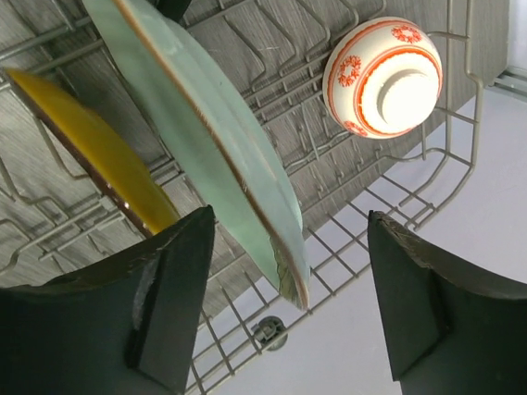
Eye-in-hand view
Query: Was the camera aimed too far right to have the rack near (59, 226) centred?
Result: Yes
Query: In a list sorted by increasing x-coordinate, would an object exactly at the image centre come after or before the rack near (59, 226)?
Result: After
